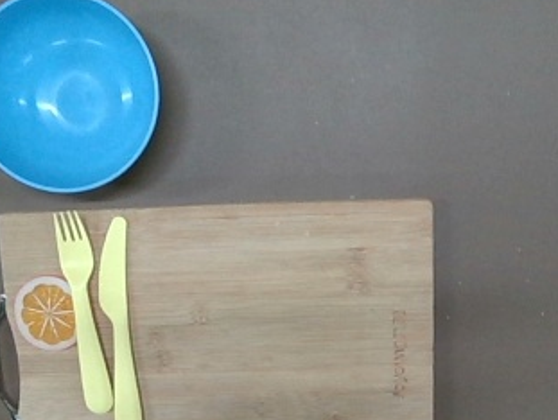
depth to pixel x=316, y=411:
531 millimeters
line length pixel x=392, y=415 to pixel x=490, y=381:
84 millimeters
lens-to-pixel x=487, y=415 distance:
538 millimeters
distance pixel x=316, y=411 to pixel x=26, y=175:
276 millimeters
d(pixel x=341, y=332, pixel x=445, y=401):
104 millimeters
